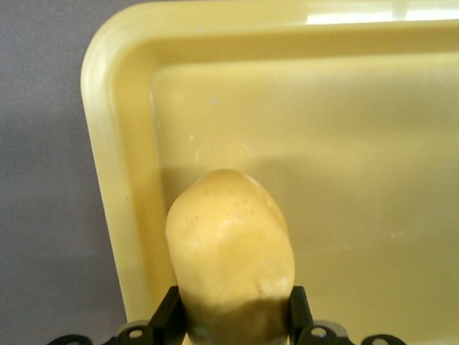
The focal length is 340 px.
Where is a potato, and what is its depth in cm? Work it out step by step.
Location: (229, 244)
Endpoints: (178, 283), (293, 257)
Apparent size = √((293 - 178)² + (283 - 257)²) = 118 px
True size ≈ 4.9 cm
Depth = focal length · true size / apparent size = 340 · 4.9 / 118 = 14.1 cm
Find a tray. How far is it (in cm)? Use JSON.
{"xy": [379, 111], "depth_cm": 19.3}
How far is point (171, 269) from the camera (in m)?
0.21
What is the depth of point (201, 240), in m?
0.13
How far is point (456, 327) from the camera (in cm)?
24.5
